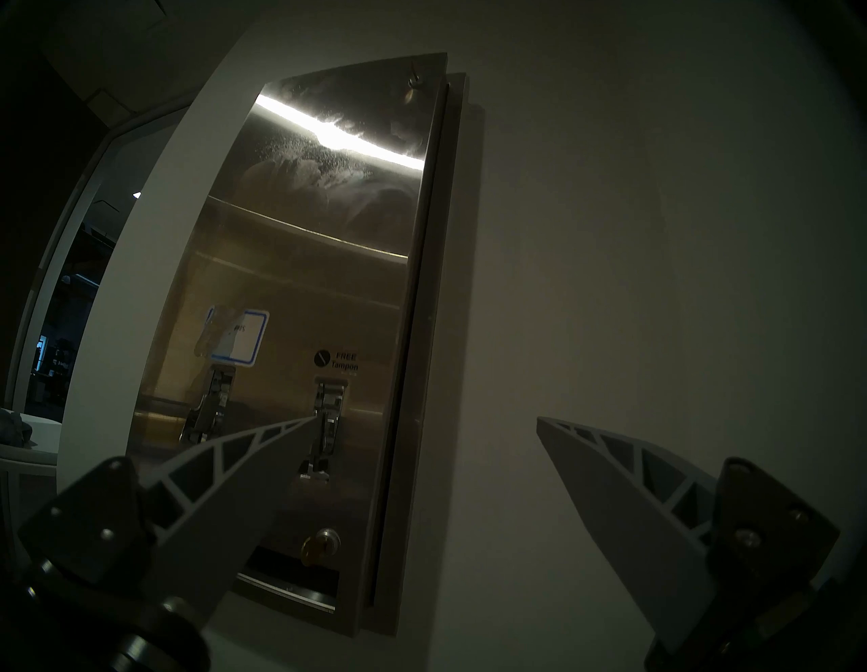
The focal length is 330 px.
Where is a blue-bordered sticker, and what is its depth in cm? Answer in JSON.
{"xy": [239, 344], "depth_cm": 32.1}
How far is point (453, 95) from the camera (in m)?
0.447
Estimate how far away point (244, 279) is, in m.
0.346
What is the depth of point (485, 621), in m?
0.241
